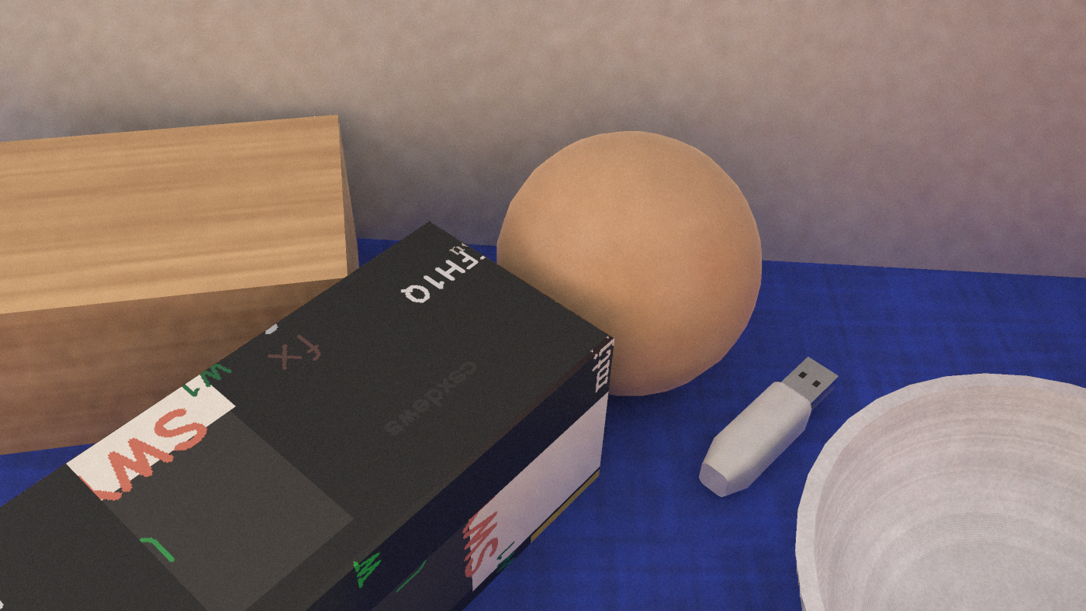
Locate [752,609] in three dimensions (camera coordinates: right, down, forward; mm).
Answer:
(40, 58, 186)

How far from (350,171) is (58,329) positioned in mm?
81

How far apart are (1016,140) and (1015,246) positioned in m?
0.034

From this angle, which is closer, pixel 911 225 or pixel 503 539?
pixel 503 539

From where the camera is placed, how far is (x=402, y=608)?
0.531 feet

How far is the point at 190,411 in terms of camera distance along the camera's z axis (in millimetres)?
160

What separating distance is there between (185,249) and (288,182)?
0.027m

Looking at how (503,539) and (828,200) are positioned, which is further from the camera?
(828,200)

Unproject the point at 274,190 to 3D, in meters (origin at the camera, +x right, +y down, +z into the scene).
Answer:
(-0.057, -0.024, 0.206)

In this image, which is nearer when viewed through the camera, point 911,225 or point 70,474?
point 70,474

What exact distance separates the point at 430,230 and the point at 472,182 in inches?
2.03

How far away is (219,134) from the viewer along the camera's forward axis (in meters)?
0.219

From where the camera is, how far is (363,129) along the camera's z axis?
0.761ft

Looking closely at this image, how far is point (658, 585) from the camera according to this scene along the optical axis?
0.619 ft

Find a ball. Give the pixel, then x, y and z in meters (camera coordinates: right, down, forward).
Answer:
[640, 252], at (0.018, -0.010, 0.182)

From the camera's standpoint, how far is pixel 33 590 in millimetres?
137

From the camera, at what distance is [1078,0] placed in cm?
19.9

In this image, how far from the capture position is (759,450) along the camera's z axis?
19.9 centimetres
